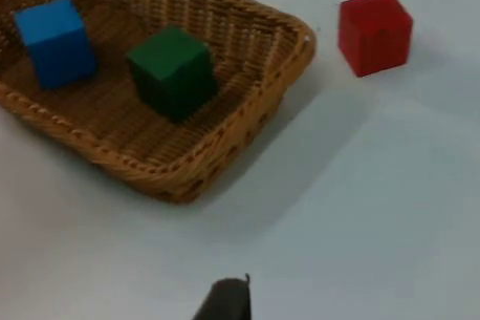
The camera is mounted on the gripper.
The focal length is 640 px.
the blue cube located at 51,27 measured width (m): 0.048
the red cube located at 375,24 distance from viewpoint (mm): 535
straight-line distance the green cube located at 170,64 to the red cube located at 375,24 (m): 0.174
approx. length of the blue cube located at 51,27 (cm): 6.8
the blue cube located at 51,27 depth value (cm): 53.5
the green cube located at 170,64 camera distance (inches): 19.6
